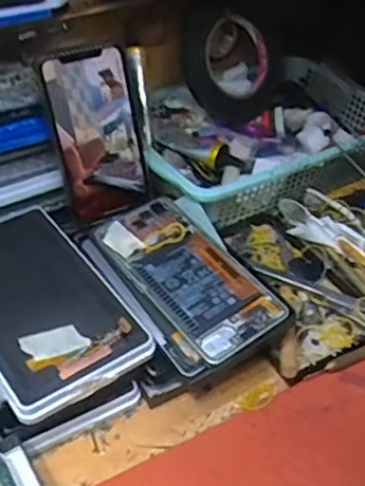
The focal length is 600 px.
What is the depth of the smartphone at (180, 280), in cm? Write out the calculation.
Edges: (129, 211), (252, 341)
Actual size across the view ≈ 13.9 cm
Size in pixels = sqrt((252 - 129)^2 + (341 - 211)^2) = 179 px
Distance from the camera = focal length * actual size / size in pixels = 600 * 13.9 / 179 = 46.6 cm
